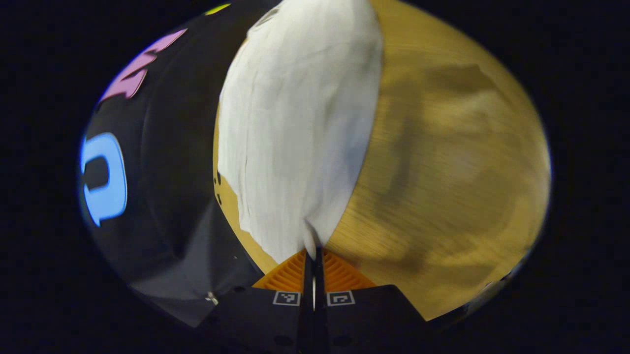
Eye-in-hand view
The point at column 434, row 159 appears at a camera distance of 65 mm.
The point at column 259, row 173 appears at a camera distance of 202 mm.
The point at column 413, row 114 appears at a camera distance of 69 mm.
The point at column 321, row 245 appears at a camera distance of 137 mm.
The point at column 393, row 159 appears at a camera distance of 83 mm.
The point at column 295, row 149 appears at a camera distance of 143 mm.
